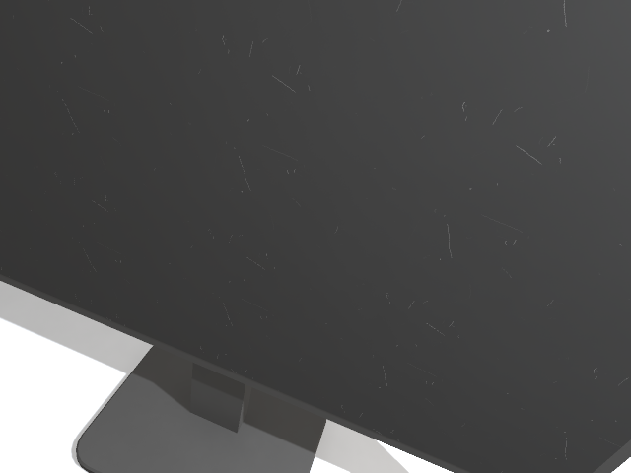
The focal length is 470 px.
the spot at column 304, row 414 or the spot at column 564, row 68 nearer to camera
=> the spot at column 564, row 68
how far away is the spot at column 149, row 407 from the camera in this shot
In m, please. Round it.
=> ~0.48 m
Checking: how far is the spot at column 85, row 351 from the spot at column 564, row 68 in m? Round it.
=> ~0.53 m
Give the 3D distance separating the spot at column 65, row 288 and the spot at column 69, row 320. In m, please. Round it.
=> ~0.17 m
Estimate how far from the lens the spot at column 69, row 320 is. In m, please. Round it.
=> ~0.56 m
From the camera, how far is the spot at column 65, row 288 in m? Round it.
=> ~0.42 m
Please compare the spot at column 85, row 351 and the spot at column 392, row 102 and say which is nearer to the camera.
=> the spot at column 392, row 102
